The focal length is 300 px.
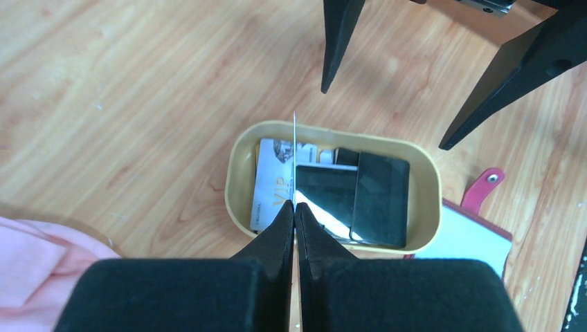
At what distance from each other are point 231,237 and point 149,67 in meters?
0.19

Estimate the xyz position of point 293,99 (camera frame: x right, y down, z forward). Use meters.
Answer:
(-0.005, -0.073, 0.316)

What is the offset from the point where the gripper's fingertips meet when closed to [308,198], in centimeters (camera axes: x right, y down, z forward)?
(0.9, 0.8, 12.4)

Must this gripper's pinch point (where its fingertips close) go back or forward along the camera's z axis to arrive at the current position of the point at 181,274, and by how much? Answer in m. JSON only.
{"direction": "back", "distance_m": 0.116}

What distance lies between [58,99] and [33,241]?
0.14 m

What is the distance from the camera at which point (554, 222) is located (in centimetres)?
33.6

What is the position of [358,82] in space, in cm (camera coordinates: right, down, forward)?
(6.8, -9.8, 33.7)

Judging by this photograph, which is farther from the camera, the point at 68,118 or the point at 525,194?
the point at 525,194

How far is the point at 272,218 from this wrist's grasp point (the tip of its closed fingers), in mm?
120

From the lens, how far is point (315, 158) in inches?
11.23

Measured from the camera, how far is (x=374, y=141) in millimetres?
280

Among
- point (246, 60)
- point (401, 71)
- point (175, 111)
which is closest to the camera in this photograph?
point (175, 111)

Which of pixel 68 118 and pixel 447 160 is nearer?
pixel 68 118

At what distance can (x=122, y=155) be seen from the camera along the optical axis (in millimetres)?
270

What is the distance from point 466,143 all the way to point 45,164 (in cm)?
42.3

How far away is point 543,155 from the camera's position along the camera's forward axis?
35.8 cm

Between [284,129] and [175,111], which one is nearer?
[284,129]

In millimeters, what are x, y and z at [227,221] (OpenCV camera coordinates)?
(-65, 48, 272)

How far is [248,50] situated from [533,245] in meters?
0.38

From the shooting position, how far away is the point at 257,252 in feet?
0.28

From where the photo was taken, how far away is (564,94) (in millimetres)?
391

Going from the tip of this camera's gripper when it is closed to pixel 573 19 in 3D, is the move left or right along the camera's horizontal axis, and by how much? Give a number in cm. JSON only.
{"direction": "right", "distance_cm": 11.4}

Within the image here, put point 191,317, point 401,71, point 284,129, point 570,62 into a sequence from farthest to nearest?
point 401,71
point 284,129
point 570,62
point 191,317

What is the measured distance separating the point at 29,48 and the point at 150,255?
22.9 cm

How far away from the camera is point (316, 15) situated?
35.1cm

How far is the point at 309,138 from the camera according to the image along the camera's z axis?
28.0 cm

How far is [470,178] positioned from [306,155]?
0.626 ft
